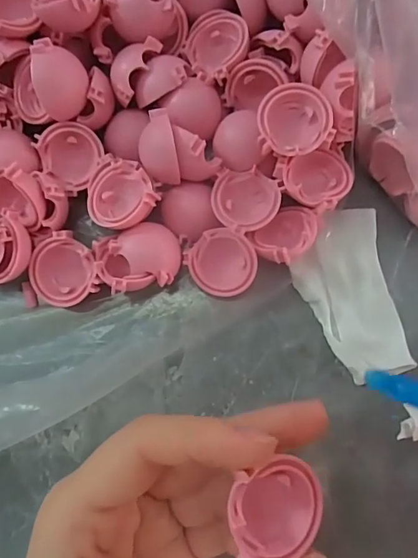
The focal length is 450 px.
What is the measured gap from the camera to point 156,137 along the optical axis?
18.8cm

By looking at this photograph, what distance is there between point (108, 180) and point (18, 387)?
99 mm

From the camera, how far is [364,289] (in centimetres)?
19.9

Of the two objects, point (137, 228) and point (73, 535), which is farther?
point (137, 228)

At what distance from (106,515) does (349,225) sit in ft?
0.497

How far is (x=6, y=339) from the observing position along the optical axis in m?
0.200

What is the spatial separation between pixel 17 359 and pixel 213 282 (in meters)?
0.095

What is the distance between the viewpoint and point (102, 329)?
20.3 centimetres

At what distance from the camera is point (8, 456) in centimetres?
19.2

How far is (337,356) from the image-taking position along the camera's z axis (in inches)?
7.64

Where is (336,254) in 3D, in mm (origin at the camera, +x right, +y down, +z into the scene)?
(58, -11, 202)

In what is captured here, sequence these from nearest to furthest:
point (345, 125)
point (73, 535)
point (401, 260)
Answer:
point (73, 535), point (345, 125), point (401, 260)

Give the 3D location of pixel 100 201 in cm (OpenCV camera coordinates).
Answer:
(-4.7, -3.3, 19.3)

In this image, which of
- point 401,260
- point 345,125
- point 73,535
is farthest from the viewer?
point 401,260

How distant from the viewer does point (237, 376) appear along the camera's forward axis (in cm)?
19.7

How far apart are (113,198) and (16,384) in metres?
0.093

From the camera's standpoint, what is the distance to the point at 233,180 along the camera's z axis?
0.200 metres

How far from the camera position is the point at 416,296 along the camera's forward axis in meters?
0.204

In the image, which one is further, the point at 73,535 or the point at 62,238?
the point at 62,238

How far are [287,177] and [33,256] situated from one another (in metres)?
0.115

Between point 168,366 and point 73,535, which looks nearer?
point 73,535

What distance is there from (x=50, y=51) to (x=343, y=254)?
0.498 feet

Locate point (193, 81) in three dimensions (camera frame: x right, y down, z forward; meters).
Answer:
(-0.007, -0.087, 0.197)
